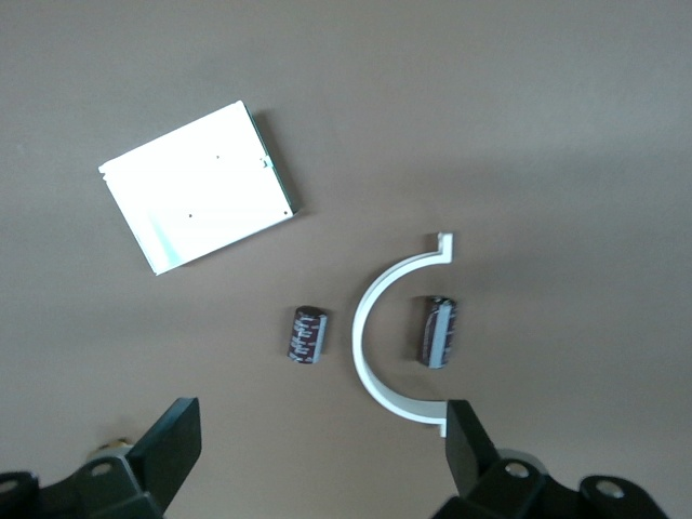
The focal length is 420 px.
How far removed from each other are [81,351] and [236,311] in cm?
16.1

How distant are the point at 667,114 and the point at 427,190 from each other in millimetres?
220

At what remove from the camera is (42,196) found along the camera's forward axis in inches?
14.85

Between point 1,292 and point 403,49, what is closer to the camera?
point 403,49

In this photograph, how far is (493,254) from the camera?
0.392 m

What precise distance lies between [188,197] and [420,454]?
0.340m

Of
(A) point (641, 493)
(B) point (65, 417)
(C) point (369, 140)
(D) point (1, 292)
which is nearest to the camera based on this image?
(A) point (641, 493)

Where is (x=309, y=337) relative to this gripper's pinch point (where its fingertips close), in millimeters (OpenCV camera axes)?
(-26, 4, 215)

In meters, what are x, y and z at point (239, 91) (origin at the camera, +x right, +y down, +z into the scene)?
(-0.095, -0.149, 0.360)

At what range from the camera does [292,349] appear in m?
0.385

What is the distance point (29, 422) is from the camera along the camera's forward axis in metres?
0.426

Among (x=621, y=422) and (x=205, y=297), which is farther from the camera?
(x=621, y=422)

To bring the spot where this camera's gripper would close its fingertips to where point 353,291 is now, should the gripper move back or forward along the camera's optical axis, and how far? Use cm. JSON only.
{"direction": "forward", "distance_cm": 23.4}

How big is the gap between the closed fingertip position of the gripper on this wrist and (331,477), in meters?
0.323

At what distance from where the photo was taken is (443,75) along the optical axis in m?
0.358

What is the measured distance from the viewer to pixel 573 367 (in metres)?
0.417

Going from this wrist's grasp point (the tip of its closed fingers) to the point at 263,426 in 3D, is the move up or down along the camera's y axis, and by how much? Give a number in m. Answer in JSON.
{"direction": "down", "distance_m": 0.105}

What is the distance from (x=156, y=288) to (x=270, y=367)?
0.438 ft

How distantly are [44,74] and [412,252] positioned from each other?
0.355 m

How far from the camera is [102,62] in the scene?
354 mm

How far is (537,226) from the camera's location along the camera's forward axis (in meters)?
0.386

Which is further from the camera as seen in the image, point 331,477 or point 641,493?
point 331,477

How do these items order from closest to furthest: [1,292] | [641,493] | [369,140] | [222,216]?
[641,493] → [222,216] → [369,140] → [1,292]

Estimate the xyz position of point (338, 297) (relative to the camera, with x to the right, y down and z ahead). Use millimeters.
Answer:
(-10, 32, 400)

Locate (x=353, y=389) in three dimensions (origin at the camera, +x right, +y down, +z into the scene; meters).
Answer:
(0.004, 0.126, 0.421)

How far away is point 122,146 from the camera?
368mm

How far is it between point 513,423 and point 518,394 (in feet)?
0.110
